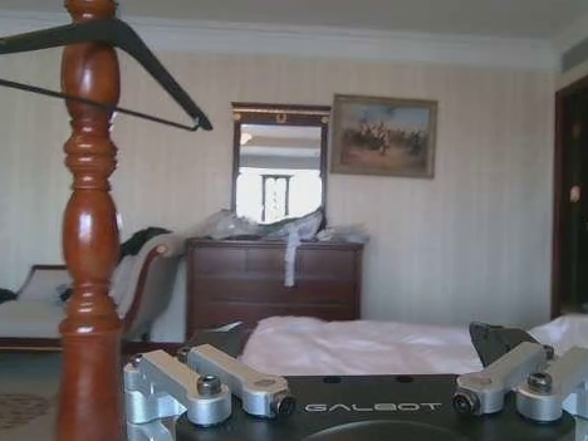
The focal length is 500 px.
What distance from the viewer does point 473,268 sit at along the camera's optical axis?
12.428 ft

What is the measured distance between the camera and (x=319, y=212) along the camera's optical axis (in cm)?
344.5

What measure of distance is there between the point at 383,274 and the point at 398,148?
3.228 ft

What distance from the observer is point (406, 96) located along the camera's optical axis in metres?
3.819

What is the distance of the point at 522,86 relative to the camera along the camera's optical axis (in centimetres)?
381.0

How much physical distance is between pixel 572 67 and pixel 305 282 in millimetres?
2553

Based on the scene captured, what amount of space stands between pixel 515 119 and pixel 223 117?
2.301 meters

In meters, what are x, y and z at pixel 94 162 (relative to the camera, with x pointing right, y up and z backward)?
(-0.290, 0.085, -0.746)

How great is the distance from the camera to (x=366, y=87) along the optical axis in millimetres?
3822

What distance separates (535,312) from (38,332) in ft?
11.482

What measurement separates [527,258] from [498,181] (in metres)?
0.649

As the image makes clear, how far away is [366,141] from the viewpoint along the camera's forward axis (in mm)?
3809

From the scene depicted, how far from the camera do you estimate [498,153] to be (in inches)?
149.71

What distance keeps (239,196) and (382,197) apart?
1096 millimetres

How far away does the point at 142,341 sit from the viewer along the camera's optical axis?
3.755m

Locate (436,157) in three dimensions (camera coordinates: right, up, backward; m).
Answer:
(1.120, 0.493, -3.809)

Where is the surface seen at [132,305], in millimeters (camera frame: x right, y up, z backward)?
(-963, -513, -3044)

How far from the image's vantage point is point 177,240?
3240mm
